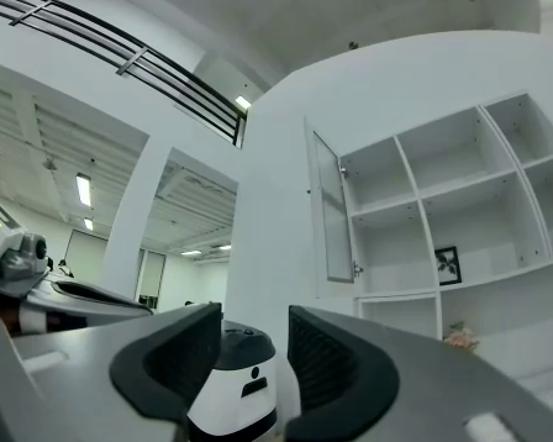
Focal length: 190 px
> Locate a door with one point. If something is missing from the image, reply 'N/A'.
(331, 206)
